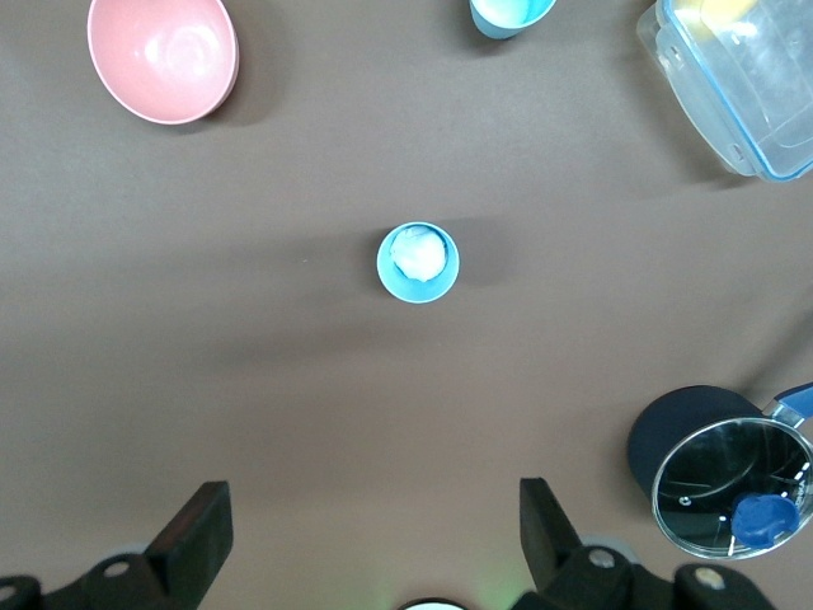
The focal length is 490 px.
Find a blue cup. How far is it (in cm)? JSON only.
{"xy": [413, 291], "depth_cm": 52.1}
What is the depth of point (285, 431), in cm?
59.9
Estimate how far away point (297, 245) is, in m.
0.538
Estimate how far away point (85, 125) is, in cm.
51.4
